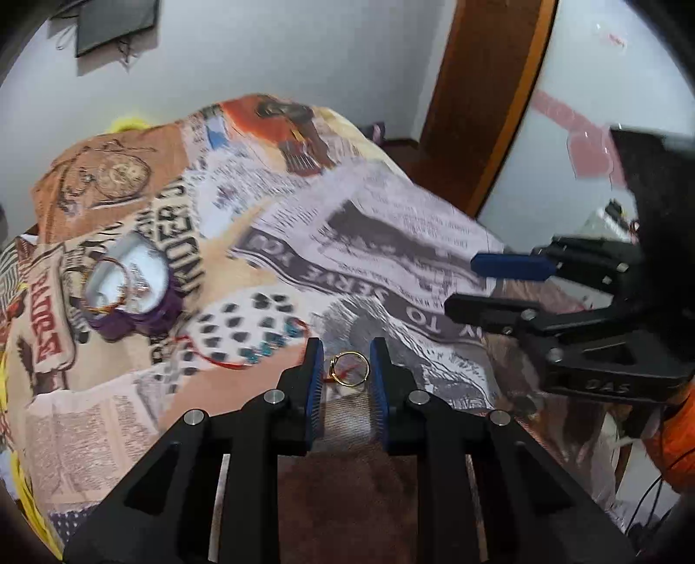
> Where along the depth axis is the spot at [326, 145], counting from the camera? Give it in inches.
Maybe 21.0 inches.
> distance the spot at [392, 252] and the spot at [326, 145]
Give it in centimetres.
Straight line: 40.7 centimetres.
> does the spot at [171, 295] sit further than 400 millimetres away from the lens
no
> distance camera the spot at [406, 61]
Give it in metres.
It's roughly 1.407 metres from the lens.
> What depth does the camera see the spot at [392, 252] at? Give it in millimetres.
The depth is 243 millimetres.
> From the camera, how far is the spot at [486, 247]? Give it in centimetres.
Maybe 28.1 centimetres.
